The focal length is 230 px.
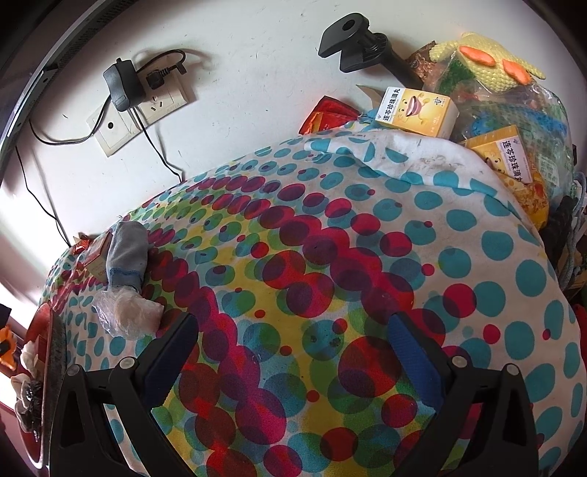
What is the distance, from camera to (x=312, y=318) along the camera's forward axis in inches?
5.18

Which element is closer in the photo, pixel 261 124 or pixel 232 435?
pixel 232 435

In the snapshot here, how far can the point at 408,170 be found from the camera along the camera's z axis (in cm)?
18.0

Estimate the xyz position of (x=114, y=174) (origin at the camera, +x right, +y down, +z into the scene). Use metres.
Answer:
(-0.317, -0.133, 0.293)

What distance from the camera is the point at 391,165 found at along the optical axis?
188 mm

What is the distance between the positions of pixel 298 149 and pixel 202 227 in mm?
163

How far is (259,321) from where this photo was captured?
136mm

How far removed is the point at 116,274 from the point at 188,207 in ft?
0.44

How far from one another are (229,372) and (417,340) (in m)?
0.11

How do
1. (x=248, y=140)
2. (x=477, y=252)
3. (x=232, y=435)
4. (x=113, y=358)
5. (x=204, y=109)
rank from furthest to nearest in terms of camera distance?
(x=248, y=140) > (x=204, y=109) > (x=113, y=358) > (x=477, y=252) > (x=232, y=435)

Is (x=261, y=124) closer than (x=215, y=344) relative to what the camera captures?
No

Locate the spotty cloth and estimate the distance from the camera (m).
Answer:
[330,257], 0.157 m

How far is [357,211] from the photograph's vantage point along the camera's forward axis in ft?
0.58

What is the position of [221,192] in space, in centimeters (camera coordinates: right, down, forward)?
(-8.9, -7.1, 26.9)

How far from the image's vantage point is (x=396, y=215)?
163mm

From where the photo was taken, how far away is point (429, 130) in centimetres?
16.7

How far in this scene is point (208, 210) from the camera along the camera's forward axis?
25.1cm

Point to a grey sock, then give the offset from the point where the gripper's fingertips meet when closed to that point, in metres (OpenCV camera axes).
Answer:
(127, 255), offset (-0.174, -0.030, 0.061)

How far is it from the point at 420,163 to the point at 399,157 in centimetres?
2.2
